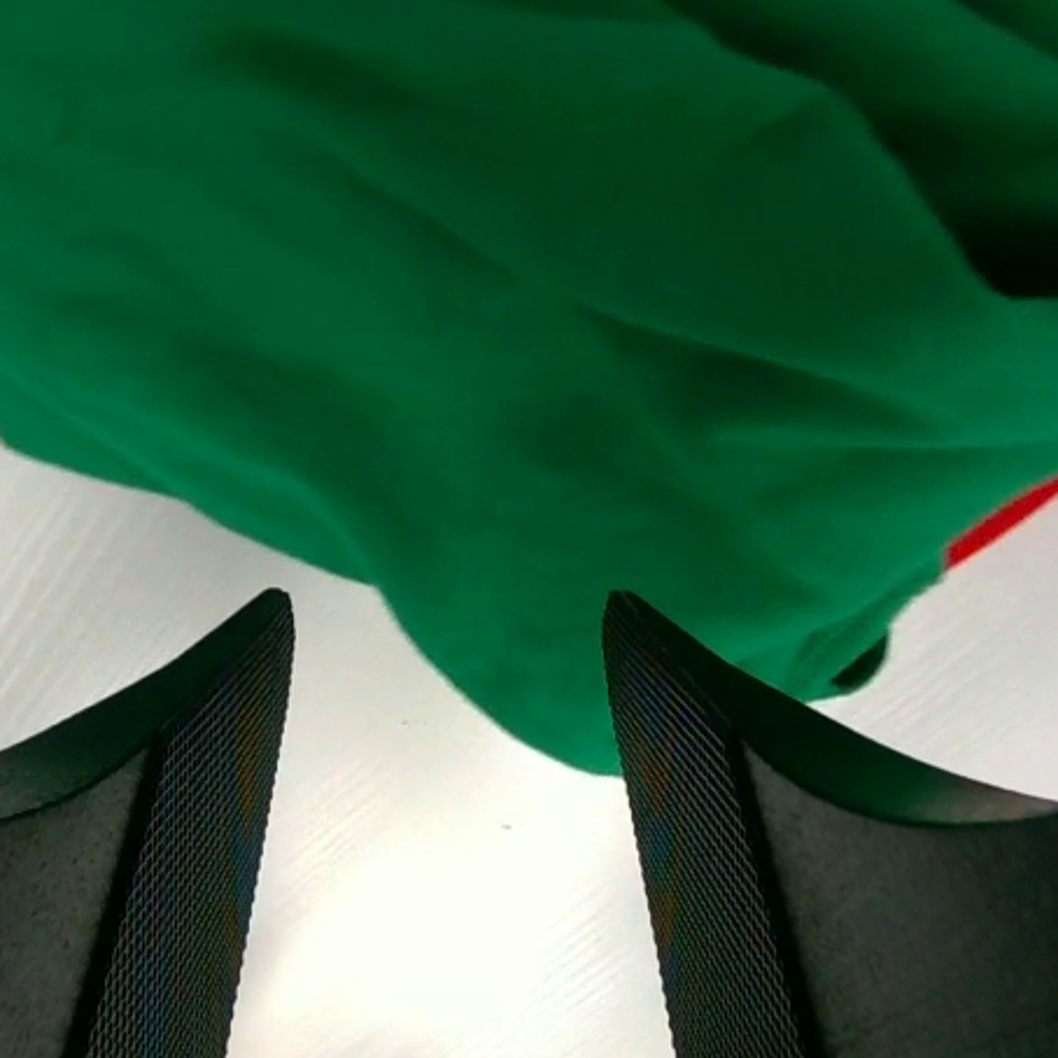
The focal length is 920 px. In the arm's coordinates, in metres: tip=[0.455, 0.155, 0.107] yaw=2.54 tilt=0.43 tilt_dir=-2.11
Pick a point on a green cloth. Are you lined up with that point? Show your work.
Green cloth: at (523, 280)
Spot straight below the gripper: (452, 517)
Gap right in the picture ≈ 0.012 m
Gap up in the picture ≈ 0.050 m
Picture right, in the arm's axes = (cos(yaw), sin(yaw)) = (cos(2.54), sin(2.54)) = (-0.824, 0.566)
Picture up, in the arm's axes = (-sin(yaw), cos(yaw)) = (-0.566, -0.824)
Move = gap right × picture right + gap up × picture up = 0.012 × (-0.824, 0.566) + 0.050 × (-0.566, -0.824) = (-0.038, -0.034) m
New position = tip + move = (0.455, 0.155) + (-0.038, -0.034) = (0.417, 0.121) m
Distance to move = √((-0.038)² + (-0.034)²) = 0.051 m
Lined up (within 0.02 m)? 0.051 ≥ 0.02, so no
